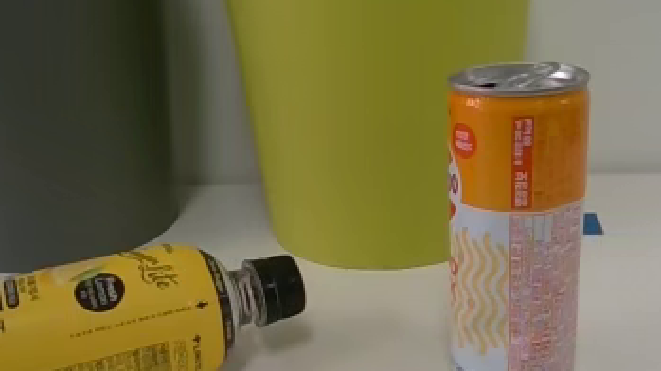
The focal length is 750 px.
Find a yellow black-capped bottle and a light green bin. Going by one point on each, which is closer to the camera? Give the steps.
Yellow black-capped bottle: at (63, 351), depth ≈ 29.5 cm
Light green bin: at (379, 38), depth ≈ 39.3 cm
Compare the depths: 29.5 < 39.3
Closer to the camera: yellow black-capped bottle
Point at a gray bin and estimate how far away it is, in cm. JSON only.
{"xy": [31, 67], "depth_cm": 43.3}
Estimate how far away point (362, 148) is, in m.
0.421
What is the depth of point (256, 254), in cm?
48.6
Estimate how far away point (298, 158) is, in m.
0.440
